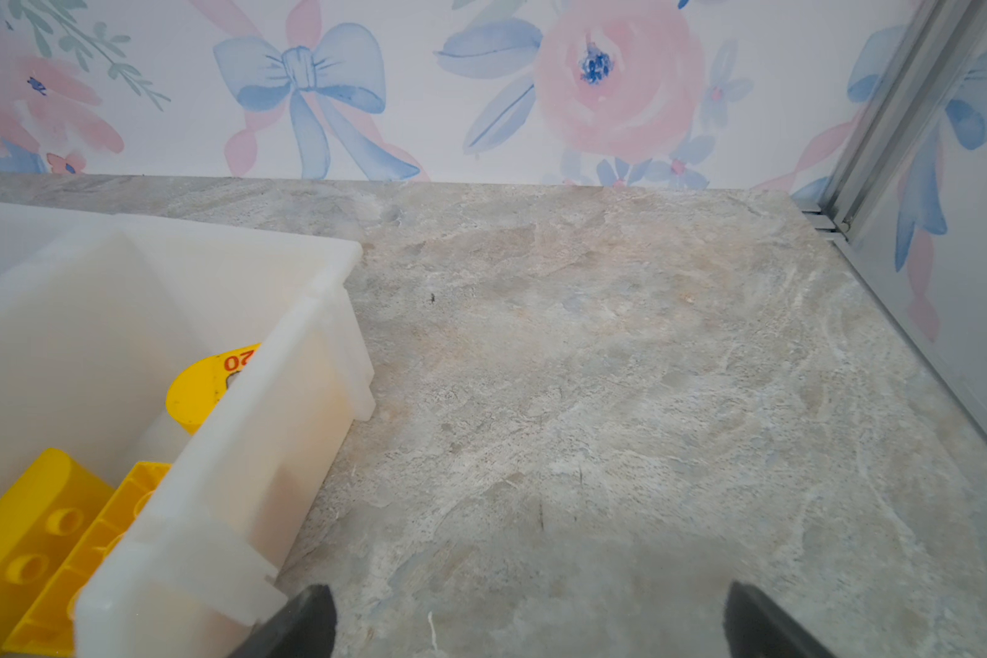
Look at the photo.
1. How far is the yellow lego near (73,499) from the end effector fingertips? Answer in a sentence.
The gap between the jaw tips and the yellow lego near (73,499) is about 7.5 in.
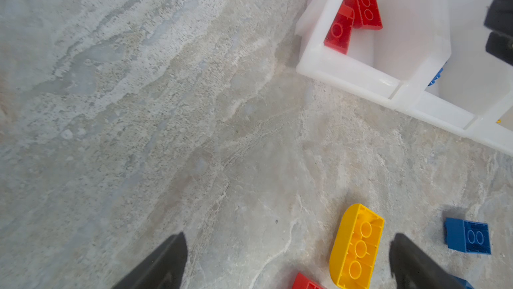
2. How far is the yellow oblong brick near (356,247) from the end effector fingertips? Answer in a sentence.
The gap between the jaw tips and the yellow oblong brick near (356,247) is about 5.4 in.
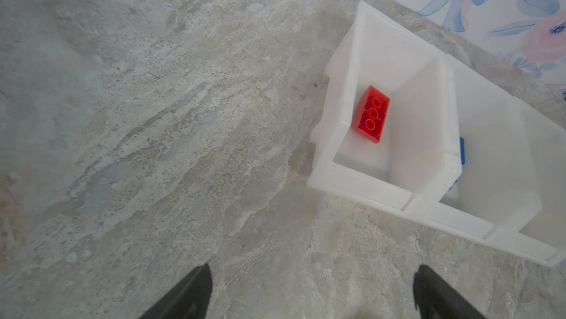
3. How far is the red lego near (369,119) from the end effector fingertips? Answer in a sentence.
The gap between the jaw tips and the red lego near (369,119) is about 7.9 in.
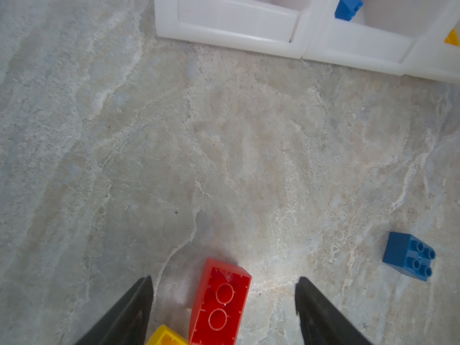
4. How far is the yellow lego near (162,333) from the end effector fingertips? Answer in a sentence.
The gap between the jaw tips and the yellow lego near (162,333) is about 2.6 in.
